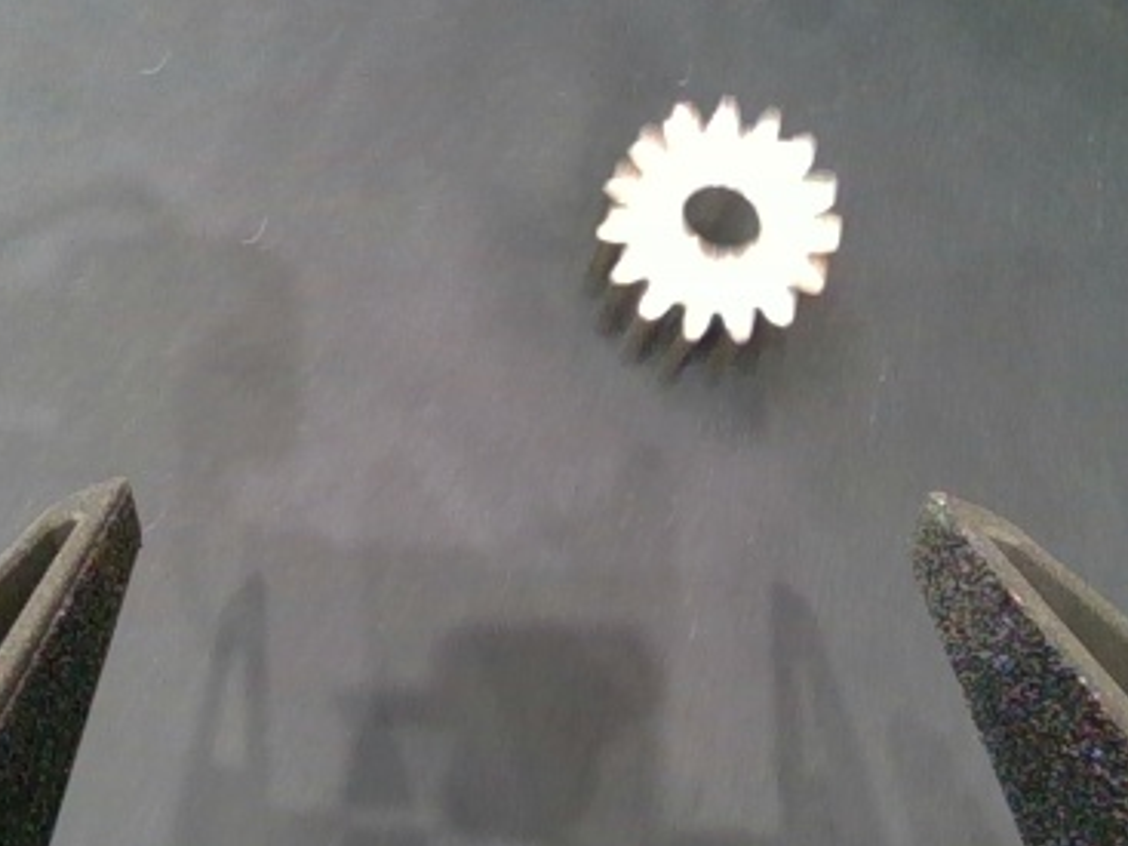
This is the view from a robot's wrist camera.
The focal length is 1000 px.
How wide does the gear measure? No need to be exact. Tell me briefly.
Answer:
I'd say 4 centimeters.
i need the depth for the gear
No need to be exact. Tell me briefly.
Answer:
Approximately 18 centimeters.
